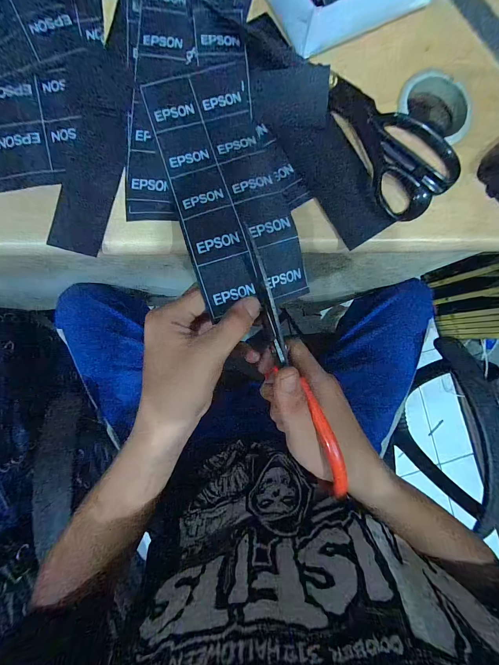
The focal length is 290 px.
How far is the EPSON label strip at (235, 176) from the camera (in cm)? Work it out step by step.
Endpoints: (209, 67), (278, 302)
Actual span ~ 19.3 cm
Apparent span = sqrt((278 - 209)**2 + (302 - 67)**2) = 245 px
Depth = focal length * actual span / apparent span = 290 * 19.3 / 245 = 22.8 cm
